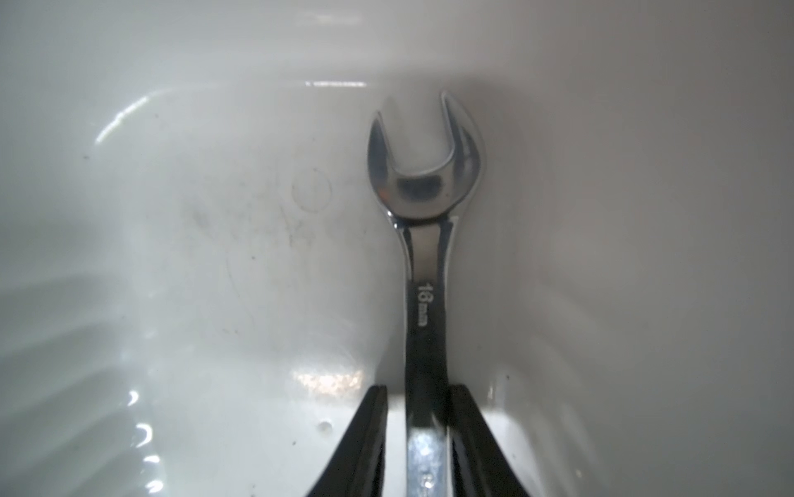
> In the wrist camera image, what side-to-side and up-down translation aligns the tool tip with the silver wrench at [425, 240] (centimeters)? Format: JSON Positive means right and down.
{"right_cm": 0.6, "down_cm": -5.4}
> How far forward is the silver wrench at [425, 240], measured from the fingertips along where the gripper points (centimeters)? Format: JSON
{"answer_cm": 0.8}
